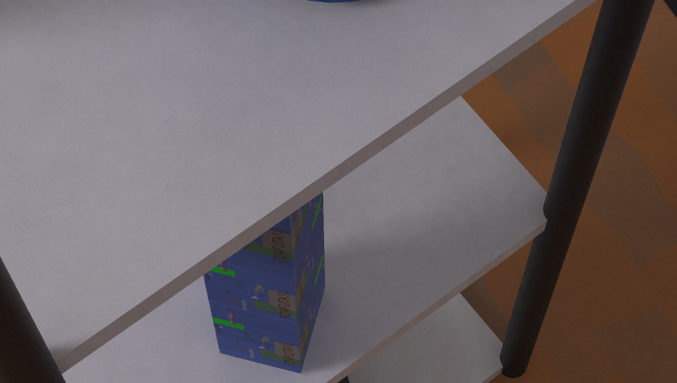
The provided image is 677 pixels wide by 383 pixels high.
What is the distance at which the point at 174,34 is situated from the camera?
0.577 m

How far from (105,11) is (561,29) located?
0.604 meters

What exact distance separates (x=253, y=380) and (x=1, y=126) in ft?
0.820

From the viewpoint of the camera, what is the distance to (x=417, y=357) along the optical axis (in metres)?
1.026

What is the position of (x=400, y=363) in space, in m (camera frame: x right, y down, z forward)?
(0.038, 0.107, 1.025)

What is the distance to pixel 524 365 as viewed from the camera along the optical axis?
3.332 ft

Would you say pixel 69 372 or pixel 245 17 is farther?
pixel 69 372

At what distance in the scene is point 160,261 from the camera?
54.3cm

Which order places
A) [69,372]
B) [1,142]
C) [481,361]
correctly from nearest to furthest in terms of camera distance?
[1,142] → [69,372] → [481,361]

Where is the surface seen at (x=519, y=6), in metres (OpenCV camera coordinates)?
(0.064, -0.065, 0.581)

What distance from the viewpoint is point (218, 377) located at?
77.4cm

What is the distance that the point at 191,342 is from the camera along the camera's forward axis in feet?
2.562

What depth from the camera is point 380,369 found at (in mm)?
1023

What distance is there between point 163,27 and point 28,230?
3.44 inches

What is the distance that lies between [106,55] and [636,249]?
1.880 ft

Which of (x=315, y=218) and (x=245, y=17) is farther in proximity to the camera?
(x=315, y=218)

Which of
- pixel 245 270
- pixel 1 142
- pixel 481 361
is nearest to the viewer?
pixel 1 142

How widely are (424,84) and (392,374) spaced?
0.477m

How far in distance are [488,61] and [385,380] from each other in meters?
0.476

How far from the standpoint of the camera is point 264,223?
0.554 metres

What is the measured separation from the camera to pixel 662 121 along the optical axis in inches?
43.54

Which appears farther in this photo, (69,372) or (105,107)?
(69,372)

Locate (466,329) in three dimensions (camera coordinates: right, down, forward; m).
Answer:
(0.080, 0.087, 1.033)
